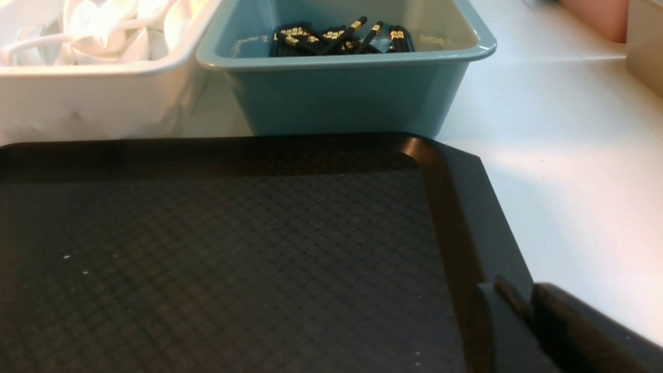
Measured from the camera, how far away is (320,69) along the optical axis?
35.5 centimetres

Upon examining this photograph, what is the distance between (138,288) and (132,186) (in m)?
0.114

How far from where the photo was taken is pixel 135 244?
339 mm

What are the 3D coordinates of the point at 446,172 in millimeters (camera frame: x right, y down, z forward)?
(79, -17, 355)

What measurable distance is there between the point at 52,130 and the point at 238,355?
0.948 ft

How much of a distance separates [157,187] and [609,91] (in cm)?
45.3

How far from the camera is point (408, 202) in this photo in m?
0.365

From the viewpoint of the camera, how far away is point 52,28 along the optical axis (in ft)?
1.592

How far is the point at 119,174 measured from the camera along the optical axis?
1.321 feet

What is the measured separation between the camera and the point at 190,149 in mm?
417

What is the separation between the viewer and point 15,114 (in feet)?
1.317

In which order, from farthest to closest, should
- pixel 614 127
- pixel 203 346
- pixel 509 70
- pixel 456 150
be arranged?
pixel 509 70 → pixel 614 127 → pixel 456 150 → pixel 203 346

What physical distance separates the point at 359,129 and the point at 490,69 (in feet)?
0.698

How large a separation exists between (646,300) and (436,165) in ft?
0.545

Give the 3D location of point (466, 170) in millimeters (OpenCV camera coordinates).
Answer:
(93, -19, 349)

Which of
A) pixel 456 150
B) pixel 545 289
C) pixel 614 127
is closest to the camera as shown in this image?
pixel 545 289

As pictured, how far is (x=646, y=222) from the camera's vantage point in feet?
1.126

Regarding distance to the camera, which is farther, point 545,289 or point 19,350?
point 19,350

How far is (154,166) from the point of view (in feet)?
1.344

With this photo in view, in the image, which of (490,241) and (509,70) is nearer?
(490,241)

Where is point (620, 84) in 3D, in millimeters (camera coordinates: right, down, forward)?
(296, -118, 501)

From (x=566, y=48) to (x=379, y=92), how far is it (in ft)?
1.070

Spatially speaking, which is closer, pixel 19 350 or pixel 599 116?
pixel 19 350
